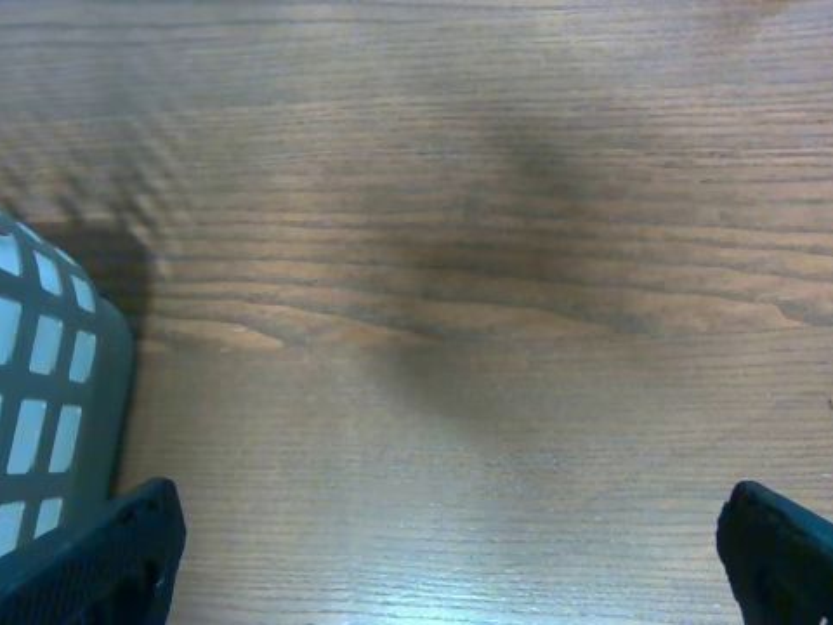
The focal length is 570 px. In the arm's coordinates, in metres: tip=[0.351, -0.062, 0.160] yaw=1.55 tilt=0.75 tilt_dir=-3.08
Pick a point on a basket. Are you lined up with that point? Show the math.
Basket: at (9, 339)
Going straight down, the gripper lands at: (470, 495)
Offset right in the image ~ -0.156 m
Offset up in the image ~ 0.051 m
Image right, in the arm's axes = (cos(yaw), sin(yaw)) = (cos(1.55), sin(1.55)) = (0.021, 1.000)
Image up, in the arm's axes = (-sin(yaw), cos(yaw)) = (-1.000, 0.021)
Move = offset right * image right + offset up * image up = -0.156 * (0.021, 1.000) + 0.051 * (-1.000, 0.021) = (-0.054, -0.155) m
Goal = tip + move = (0.351, -0.062) + (-0.054, -0.155) = (0.297, -0.217) m
Length of the move = sqrt((-0.054)**2 + (-0.155)**2) = 0.164 m
Lined up (within 0.02 m)? 0.164 >= 0.02, so no
